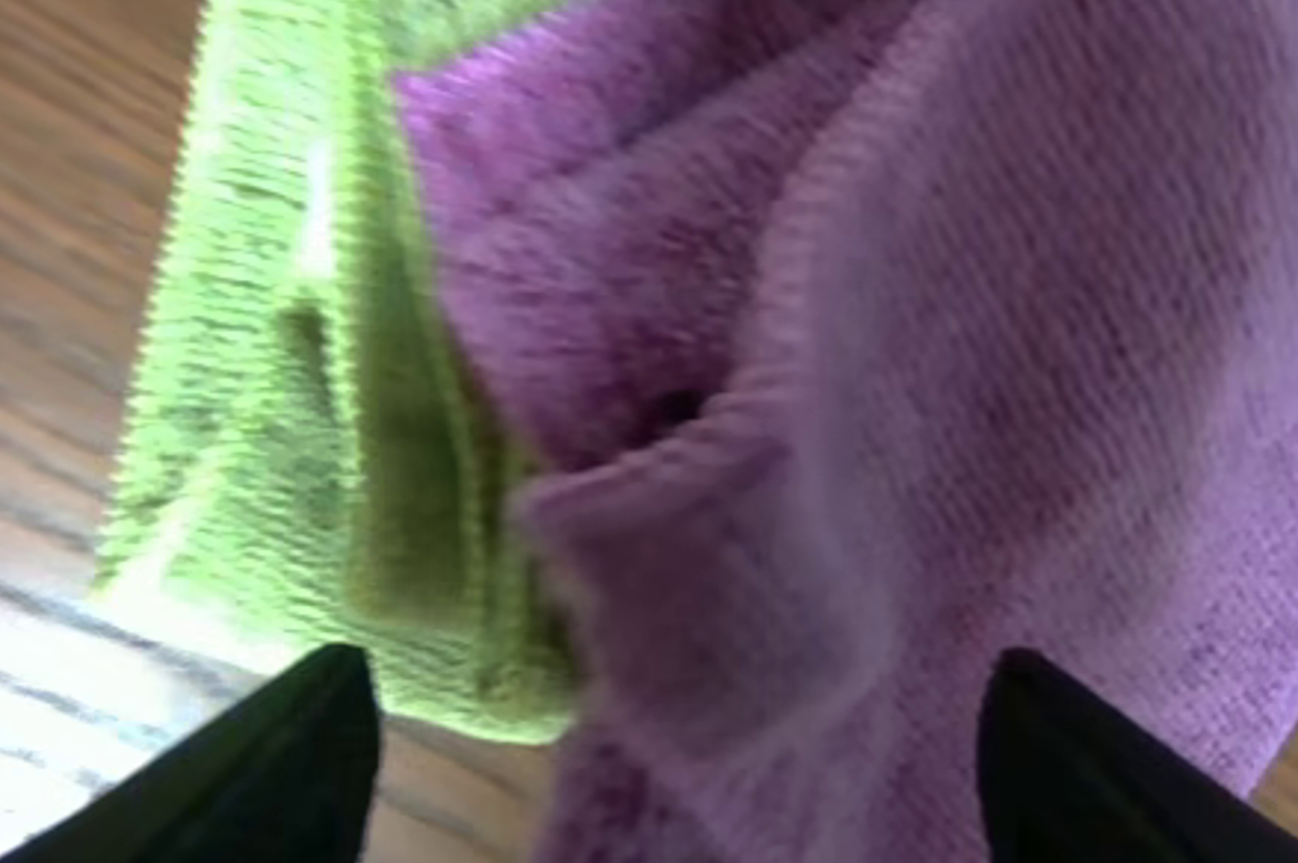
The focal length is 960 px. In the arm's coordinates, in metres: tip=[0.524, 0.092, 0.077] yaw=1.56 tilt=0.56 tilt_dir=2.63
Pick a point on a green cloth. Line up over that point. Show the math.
Green cloth: pixel (323, 468)
Spot straight below the gripper: (529, 551)
Error right in the image ≈ -0.035 m
Error up in the image ≈ 0.018 m
Image right, in the arm's axes = (cos(yaw), sin(yaw)) = (cos(1.56), sin(1.56)) = (0.011, 1.000)
Image up, in the arm's axes = (-sin(yaw), cos(yaw)) = (-1.000, 0.011)
Move = error right × image right + error up × image up = -0.035 × (0.011, 1.000) + 0.018 × (-1.000, 0.011) = (-0.018, -0.035) m
Target = tip + move = (0.524, 0.092) + (-0.018, -0.035) = (0.506, 0.057) m
Distance to move = √((-0.018)² + (-0.035)²) = 0.039 m
Lined up before moving (within 0.02 m)? 0.039 ≥ 0.02, so no
